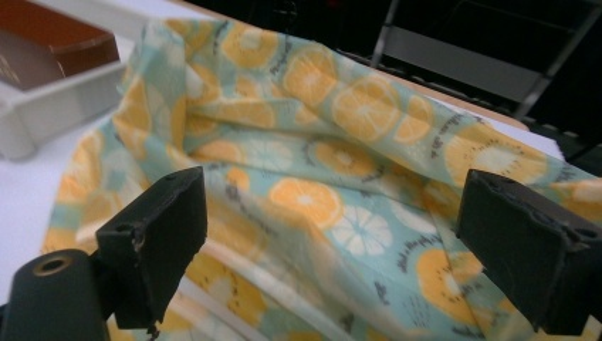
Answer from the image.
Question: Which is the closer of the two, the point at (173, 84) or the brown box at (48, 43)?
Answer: the point at (173, 84)

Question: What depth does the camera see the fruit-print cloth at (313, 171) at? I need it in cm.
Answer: The camera is 23 centimeters from the fruit-print cloth at (313, 171).

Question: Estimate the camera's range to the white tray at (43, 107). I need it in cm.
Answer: Roughly 20 centimeters from the viewpoint.

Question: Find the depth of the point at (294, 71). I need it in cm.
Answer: Looks like 26 centimeters.

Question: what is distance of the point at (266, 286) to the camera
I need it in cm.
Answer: Estimated at 14 centimeters.

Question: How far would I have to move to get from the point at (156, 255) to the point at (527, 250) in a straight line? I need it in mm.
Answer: Roughly 82 millimeters in a straight line.

